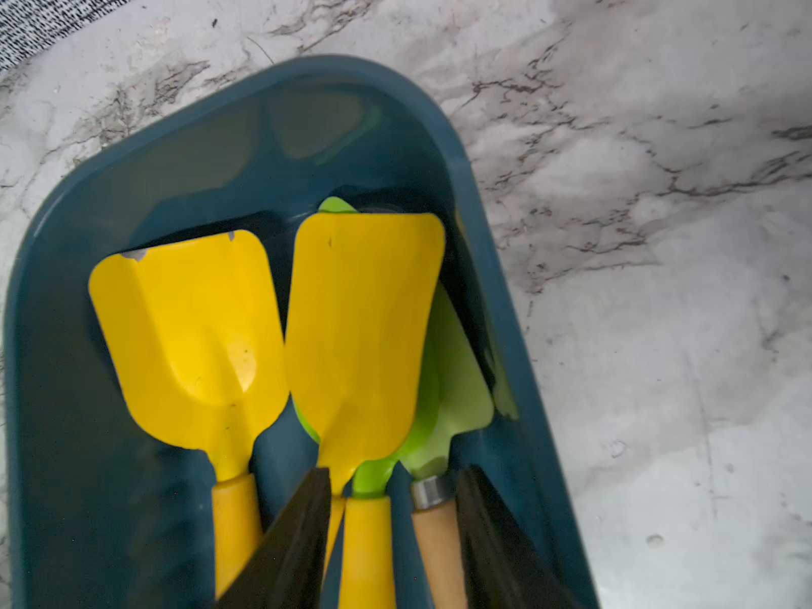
[request] What is the separation between the fingertips and the yellow shovel at pixel x=361, y=338?
[reply] 45 mm
[request] What is the separation between the fingertips and the wooden handle at pixel x=437, y=548?
[reply] 40 mm
